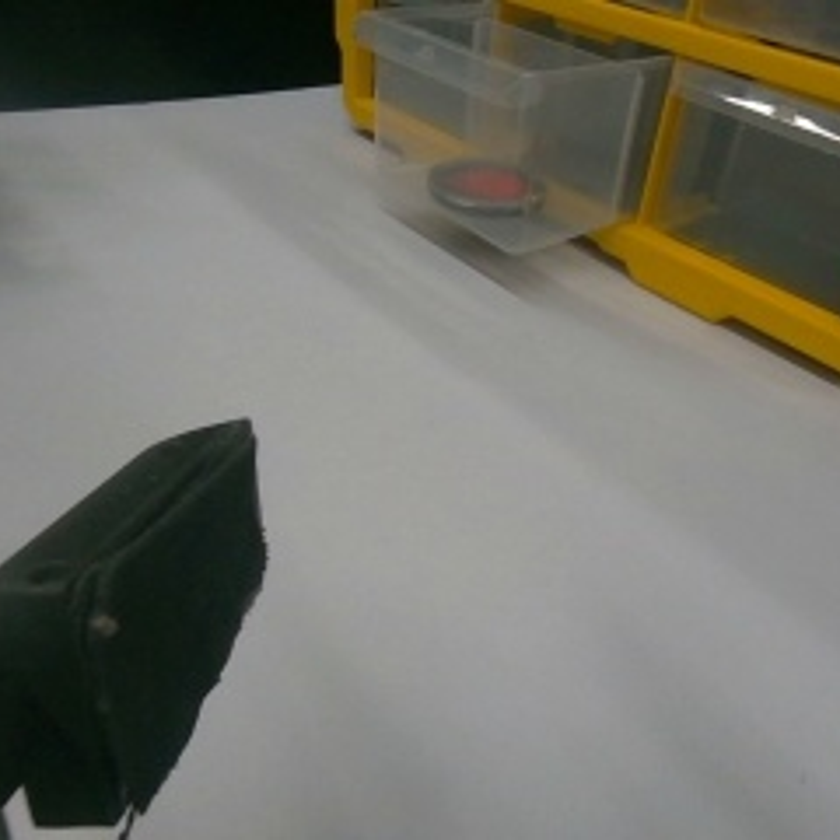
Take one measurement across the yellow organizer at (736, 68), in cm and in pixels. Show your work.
Physical size ≈ 12.1 cm
Opposite edges: (780, 47), (780, 341)
Size in pixels = 341 - 47 = 294 px
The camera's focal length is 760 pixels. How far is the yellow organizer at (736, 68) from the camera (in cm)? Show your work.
Distance = focal length × physical size / size in pixels = 760 × 12.1 / 294 = 31.3 cm
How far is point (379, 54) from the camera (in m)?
0.35
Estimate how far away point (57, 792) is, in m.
0.07
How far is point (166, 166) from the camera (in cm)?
45.0
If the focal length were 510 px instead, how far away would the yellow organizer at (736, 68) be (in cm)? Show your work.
Distance = focal length × physical size / size in pixels = 510 × 12.1 / 294 = 21.0 cm
